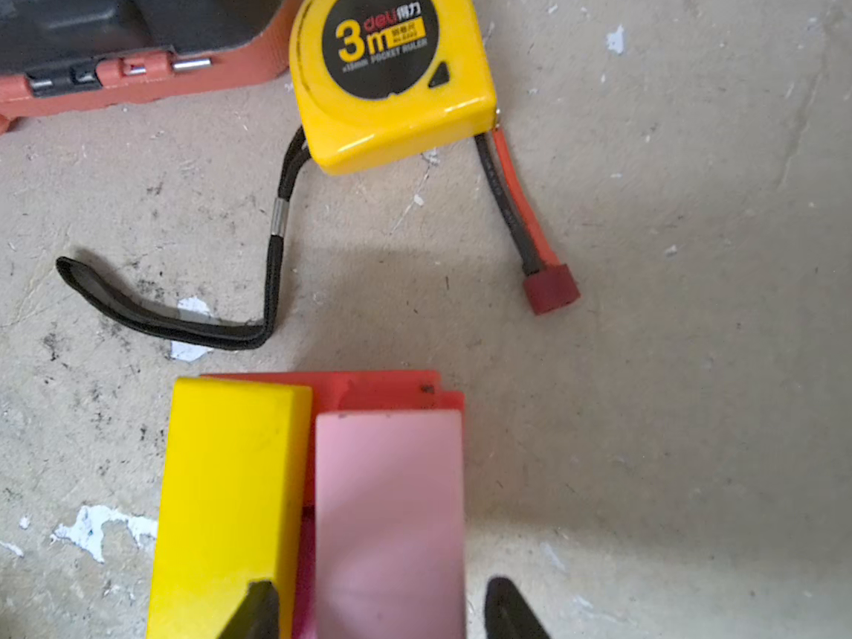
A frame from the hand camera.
Straight-line from the fingertips, is the tape measure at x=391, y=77 further than 6.5 cm away? Answer in JSON.
Answer:
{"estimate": true}
Which way must the yellow wooden bar block at x=238, y=440 move to reach the tape measure, left or right? Answer in JSON.
Answer:
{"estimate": "right"}
For reaching the tape measure, does the yellow wooden bar block at x=238, y=440 go up or down in the picture? Answer in JSON.
Answer:
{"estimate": "up"}
